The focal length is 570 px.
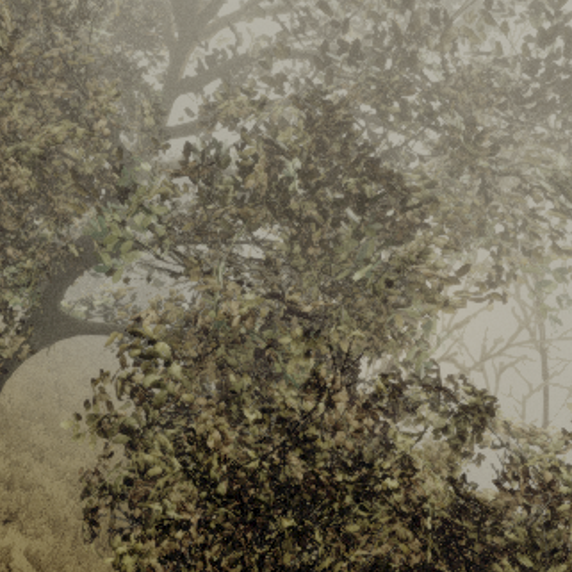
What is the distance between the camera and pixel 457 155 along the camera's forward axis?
6839 mm

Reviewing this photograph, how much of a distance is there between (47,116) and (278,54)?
3209mm

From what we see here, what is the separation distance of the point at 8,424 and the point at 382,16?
9755 millimetres

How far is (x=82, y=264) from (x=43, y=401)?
6220mm

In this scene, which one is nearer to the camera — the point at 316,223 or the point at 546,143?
the point at 316,223

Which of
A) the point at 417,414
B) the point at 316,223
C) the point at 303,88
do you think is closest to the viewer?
the point at 417,414

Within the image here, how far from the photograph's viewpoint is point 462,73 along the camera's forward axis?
7114mm

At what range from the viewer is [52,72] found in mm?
6334

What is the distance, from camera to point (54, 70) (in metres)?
6.40

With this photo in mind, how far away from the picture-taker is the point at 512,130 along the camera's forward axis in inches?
301

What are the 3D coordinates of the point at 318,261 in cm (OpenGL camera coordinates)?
(29, 30, -612)

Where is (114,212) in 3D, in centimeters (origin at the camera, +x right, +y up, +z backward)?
(-192, 82, -608)

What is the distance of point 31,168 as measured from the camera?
699cm

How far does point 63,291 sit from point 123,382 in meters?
3.64

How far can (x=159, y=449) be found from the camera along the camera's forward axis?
6.17m

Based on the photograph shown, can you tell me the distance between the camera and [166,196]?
5248 mm

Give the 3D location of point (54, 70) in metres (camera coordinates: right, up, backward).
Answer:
(-2.87, 2.67, -6.40)

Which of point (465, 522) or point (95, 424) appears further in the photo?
point (95, 424)

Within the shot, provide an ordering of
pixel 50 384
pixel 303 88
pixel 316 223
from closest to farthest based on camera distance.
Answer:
pixel 316 223
pixel 303 88
pixel 50 384

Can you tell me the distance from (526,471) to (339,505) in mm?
1418

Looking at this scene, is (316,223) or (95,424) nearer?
(316,223)

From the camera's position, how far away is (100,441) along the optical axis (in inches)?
522

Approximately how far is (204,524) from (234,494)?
633 mm
